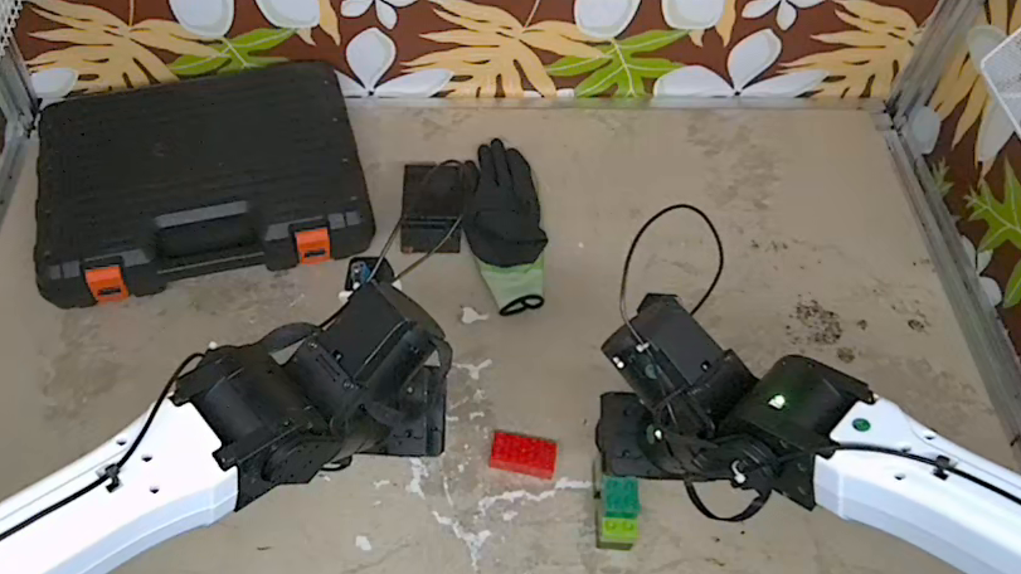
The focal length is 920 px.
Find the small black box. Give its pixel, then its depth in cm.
(433, 208), 106.1 cm
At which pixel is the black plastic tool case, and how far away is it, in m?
(210, 173), 1.066 m
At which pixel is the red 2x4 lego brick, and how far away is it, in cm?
(540, 458), 89.7 cm
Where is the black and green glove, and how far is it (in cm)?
(505, 234), 107.9 cm
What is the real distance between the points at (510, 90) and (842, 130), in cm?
44.4
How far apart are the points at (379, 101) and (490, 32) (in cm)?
19.1
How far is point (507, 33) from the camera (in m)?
1.18
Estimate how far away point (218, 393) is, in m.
0.53
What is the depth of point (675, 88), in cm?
125.3
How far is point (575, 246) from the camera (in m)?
1.08
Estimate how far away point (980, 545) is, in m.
0.48
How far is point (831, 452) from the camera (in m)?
0.53
